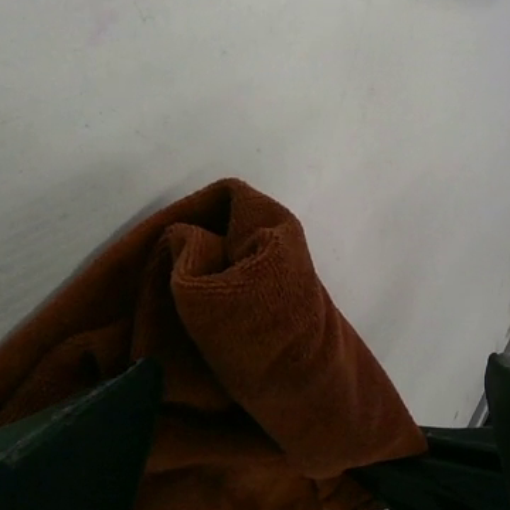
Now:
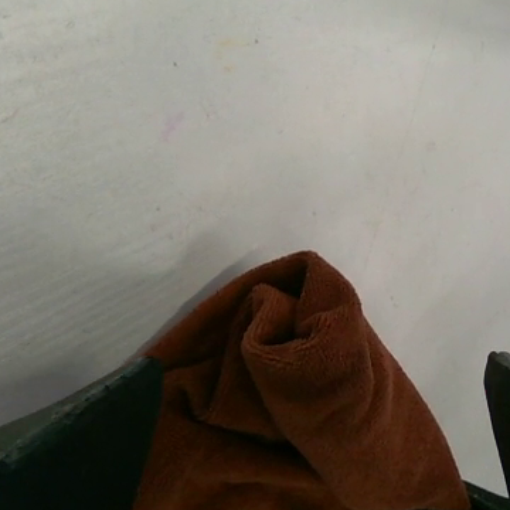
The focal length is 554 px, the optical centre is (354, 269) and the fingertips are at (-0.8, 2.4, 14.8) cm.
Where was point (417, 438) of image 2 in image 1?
[368, 380]
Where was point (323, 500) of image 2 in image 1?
[266, 479]
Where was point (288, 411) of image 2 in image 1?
[237, 351]
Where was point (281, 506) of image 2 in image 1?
[214, 492]
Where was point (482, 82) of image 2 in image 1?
[418, 31]
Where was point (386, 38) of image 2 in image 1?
out of view
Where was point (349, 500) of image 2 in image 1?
[309, 461]
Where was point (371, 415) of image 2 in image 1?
[327, 349]
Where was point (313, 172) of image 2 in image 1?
[258, 103]
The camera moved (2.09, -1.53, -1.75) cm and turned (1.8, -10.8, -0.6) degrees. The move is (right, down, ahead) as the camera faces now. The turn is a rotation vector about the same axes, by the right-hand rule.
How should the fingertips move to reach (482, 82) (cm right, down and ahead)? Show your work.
Same point in image 1: (418, 31)
Lens distortion: small
Without the rotation = (418, 31) rotated by (-1.8, 10.8, 0.6) degrees = (528, 43)
Disparity in x = 528 − 482 = 46 px
Pixels from centre = 528 − 354 = 174 px
Depth = (focal length × move right − pixels from centre × move ahead) ÷ disparity = (554 × 2.09 − 174 × (-1.75)) ÷ 46 = (1157.86 − (-304.5)) ÷ 46 = 1462.36 ÷ 46 = 31.8 cm
Right of the camera = (x − centre x) × depth ÷ focal length = (482 − 354) × 31.8 ÷ 554 = 7.3 cm
Down from the camera = (y − centre y) × depth ÷ focal length = (82 − 269) × 31.8 ÷ 554 = -10.7 cm
Offset = (right, down, depth) − fingertips = (7.3, -10.7, 31.8) − (-0.8, 2.4, 14.8) = (8.1, -13.1, 17.0) cm
Would the fingertips close on that exact spot? no
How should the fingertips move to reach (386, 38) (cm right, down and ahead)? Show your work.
Same point in image 1: out of view, so can't triangulate
Depth by eye ≈ 25.0 cm
Right of the camera = (x − centre x) × depth ÷ focal length = (386 − 354) × 25.0 ÷ 554 = 1.4 cm
Down from the camera = (y − centre y) × depth ÷ focal length = (38 − 269) × 25.0 ÷ 554 = -10.4 cm
Offset = (right, down, depth) − fingertips = (1.4, -10.4, 25.0) − (-0.8, 2.4, 14.8) = (2.2, -12.8, 10.2) cm
Would the fingertips close on that exact spot? no
